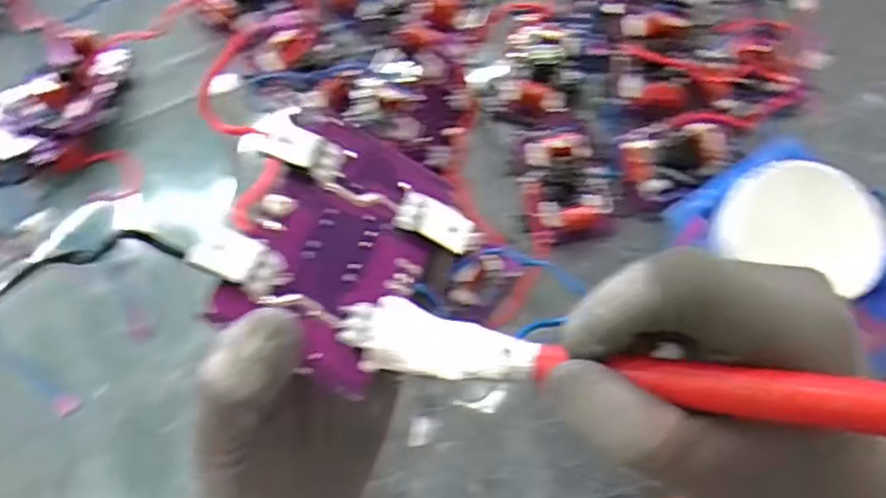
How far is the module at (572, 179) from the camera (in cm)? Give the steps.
Opposite edges: (562, 126), (561, 242)
True span: about 9.2 cm
Apparent span = sqrt((562 - 561)^2 + (242 - 126)^2) = 116 px
Focal length: about 710 px
Depth = focal length * true span / apparent span = 710 * 9.2 / 116 = 56.3 cm
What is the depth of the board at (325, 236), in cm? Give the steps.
Opposite edges: (252, 124), (472, 249)
True span: about 9.6 cm
Apparent span = sqrt((472 - 252)^2 + (249 - 124)^2) = 253 px
Depth = focal length * true span / apparent span = 710 * 9.6 / 253 = 26.9 cm
